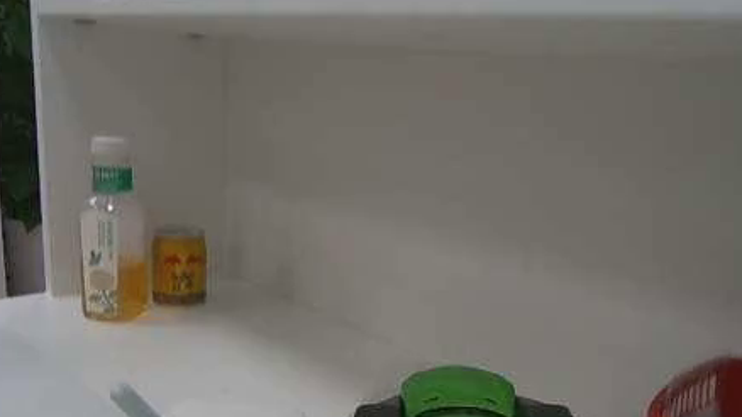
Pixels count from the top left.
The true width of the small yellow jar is 64 mm.
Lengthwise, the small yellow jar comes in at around 93 mm.
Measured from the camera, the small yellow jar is 798 mm away.
